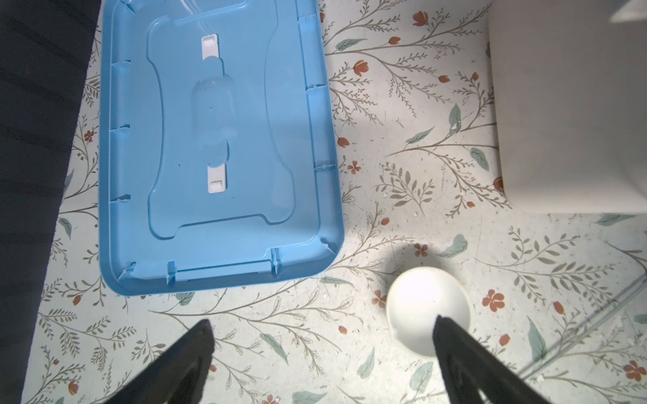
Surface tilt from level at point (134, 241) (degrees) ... 1
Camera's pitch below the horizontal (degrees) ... 79
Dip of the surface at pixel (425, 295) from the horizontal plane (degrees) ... 5
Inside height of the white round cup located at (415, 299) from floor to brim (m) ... 0.016
